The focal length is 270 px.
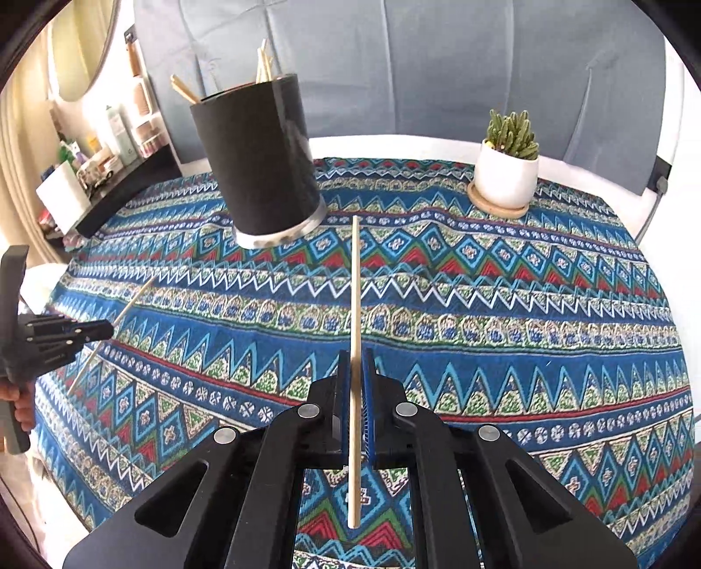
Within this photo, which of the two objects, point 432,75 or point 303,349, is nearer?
point 303,349

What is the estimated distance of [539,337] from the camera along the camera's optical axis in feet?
0.558

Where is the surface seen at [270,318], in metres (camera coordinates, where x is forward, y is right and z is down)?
(0.210, -0.063, 0.022)

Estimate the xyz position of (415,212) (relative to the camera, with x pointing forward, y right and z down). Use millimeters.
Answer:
(274, 70, -84)

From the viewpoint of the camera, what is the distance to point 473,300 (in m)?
0.200

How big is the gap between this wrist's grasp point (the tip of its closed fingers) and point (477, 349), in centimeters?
10.0

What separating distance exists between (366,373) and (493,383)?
11.0cm

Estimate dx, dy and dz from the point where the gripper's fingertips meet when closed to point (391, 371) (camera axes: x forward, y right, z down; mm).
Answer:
(43, 26, 17)

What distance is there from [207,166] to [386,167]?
49.0cm

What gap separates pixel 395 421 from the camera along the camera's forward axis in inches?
2.82

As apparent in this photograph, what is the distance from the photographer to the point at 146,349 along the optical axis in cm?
20.0

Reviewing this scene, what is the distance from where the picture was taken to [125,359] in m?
0.194

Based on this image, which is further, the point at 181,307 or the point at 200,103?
the point at 181,307

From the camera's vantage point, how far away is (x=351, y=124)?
1.423ft

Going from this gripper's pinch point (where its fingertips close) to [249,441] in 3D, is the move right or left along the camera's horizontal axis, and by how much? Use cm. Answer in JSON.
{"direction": "left", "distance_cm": 3.0}

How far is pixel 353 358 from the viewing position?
0.397 ft

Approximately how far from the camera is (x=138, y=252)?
1.022 ft

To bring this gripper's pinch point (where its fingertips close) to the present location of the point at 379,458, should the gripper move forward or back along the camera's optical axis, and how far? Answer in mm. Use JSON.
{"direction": "back", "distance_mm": 68}

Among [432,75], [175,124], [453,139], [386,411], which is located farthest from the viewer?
[175,124]

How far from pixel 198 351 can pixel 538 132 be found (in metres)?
0.591

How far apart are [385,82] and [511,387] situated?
46.9 cm

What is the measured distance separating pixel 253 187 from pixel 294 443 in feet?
0.734

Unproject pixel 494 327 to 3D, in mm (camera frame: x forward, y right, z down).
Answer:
(182, 110, 27)

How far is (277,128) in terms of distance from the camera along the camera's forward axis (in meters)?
0.192

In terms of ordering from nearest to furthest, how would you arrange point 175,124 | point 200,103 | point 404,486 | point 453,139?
point 404,486, point 200,103, point 453,139, point 175,124

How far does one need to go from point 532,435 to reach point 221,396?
0.713ft

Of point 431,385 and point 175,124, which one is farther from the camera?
point 175,124
